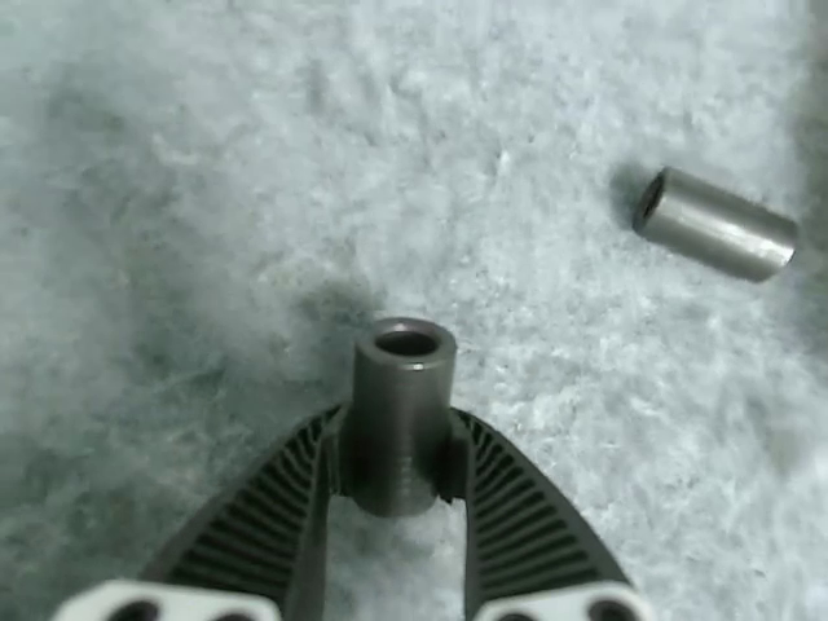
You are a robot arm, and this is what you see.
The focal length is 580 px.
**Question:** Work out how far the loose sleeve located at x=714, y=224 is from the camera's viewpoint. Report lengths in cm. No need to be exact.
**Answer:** About 14 centimetres.

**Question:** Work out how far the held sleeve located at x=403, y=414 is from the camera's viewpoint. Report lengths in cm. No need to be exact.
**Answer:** About 10 centimetres.

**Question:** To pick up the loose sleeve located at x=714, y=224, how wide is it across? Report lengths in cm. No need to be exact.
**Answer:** About 2 centimetres.

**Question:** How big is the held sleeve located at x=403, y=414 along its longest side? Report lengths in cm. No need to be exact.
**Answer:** About 4 centimetres.

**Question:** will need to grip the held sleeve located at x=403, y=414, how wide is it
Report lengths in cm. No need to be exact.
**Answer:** About 2 centimetres.

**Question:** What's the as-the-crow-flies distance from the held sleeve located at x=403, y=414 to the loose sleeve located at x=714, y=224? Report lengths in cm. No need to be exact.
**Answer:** About 9 centimetres.

